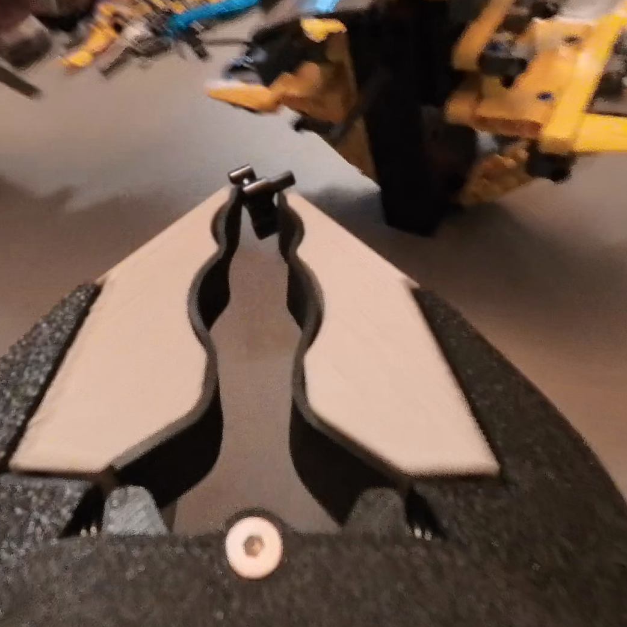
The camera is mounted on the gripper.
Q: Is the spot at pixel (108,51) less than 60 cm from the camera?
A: yes
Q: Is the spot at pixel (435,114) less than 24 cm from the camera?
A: yes
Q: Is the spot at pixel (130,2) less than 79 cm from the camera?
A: yes
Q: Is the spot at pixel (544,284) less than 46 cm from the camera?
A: yes
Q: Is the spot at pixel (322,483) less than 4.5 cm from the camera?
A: no
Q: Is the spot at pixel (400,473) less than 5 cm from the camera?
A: no
